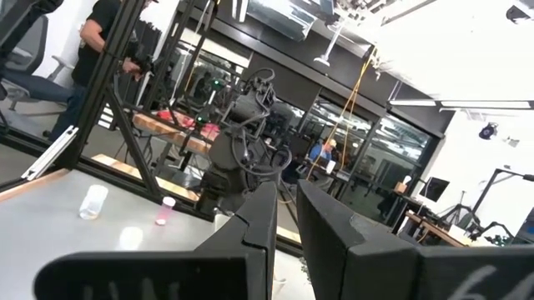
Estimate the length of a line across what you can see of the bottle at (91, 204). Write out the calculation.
Physical size: about 7.2 cm
Opposite edges: (85, 219), (101, 185)
Apparent size = sqrt((101 - 85)^2 + (219 - 185)^2) = 38 px
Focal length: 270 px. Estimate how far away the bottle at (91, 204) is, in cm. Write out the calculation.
Distance = focal length * physical size / apparent size = 270 * 7.2 / 38 = 51.2 cm
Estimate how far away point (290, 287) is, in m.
0.608
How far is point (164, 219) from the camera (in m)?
0.642
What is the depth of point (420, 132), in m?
4.910
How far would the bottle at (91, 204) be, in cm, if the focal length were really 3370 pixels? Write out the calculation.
Distance = focal length * physical size / apparent size = 3370 * 7.2 / 38 = 638.5 cm
